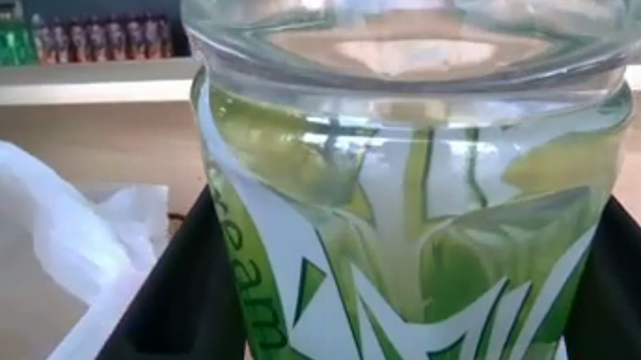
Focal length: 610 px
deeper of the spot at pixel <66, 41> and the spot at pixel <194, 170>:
the spot at pixel <66, 41>
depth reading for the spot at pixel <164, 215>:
19 inches
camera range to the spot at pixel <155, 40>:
84 inches
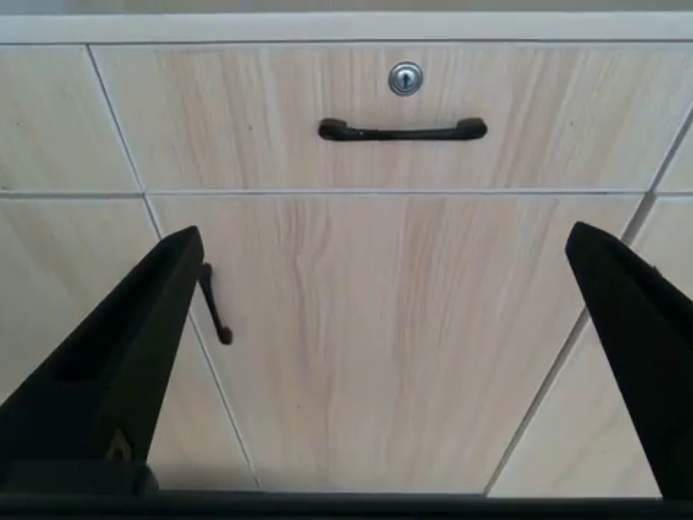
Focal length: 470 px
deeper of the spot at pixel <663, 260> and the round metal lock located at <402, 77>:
the spot at pixel <663, 260>
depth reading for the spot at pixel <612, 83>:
14 inches
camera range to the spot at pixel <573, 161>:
16 inches
